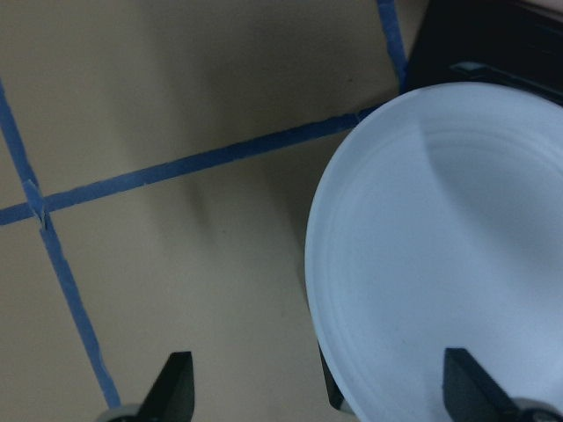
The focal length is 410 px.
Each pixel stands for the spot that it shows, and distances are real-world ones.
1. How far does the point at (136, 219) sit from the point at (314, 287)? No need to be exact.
approximately 0.12 meters
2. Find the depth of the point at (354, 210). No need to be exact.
approximately 0.23 meters
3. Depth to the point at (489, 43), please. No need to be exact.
approximately 0.23 meters
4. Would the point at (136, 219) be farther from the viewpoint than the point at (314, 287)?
yes
